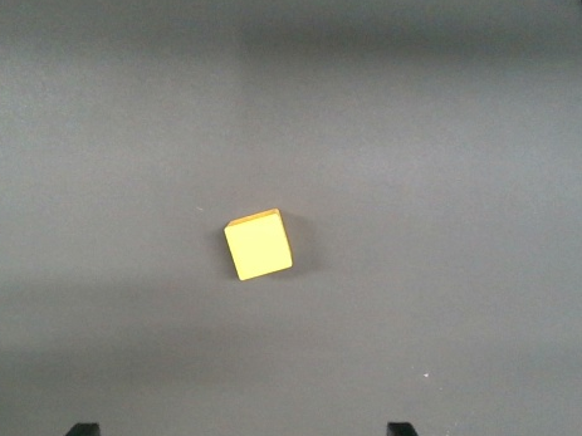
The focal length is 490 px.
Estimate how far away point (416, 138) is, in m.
0.457
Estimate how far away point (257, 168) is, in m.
0.465
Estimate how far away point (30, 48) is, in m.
0.447
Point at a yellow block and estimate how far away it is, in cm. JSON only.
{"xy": [258, 240], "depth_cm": 43.3}
